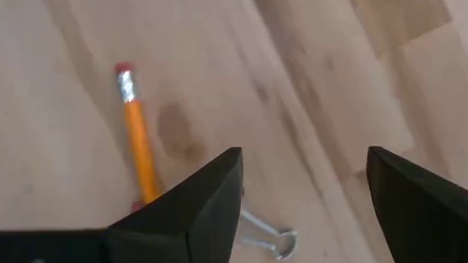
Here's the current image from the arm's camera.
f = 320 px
Operator: In image terms, which way, right or left, should the gripper shift to go from the binder clip near 292,246 over to the orange pencil near 137,139? Answer in JSON.
Robot: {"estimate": "left"}
Operator: Is more or less of the orange pencil near 137,139 found on the photo's left half than on its right half? Answer in JSON.
Robot: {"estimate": "more"}
